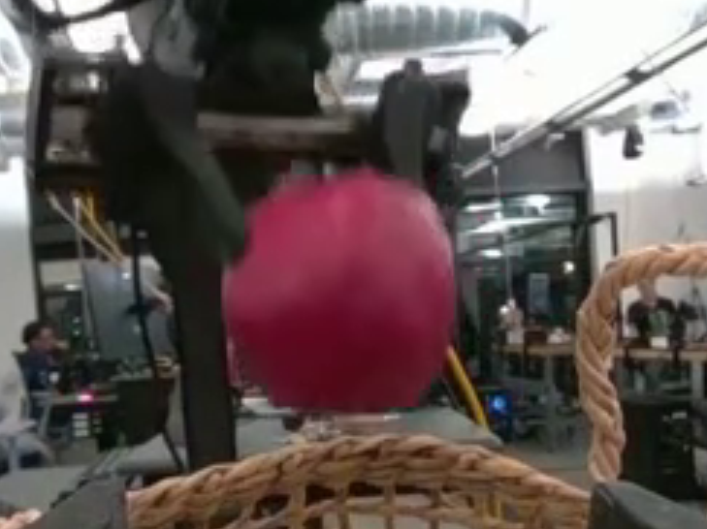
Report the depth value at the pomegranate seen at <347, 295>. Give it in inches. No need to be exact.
I'd estimate 12 inches.
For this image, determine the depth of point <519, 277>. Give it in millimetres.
It's 5692 millimetres away.
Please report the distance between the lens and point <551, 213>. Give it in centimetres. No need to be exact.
Maybe 574 centimetres.
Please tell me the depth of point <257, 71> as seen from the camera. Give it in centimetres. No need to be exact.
38 centimetres from the camera.
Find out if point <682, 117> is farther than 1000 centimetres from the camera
no
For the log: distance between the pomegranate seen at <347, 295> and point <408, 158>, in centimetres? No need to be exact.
I get 10 centimetres.
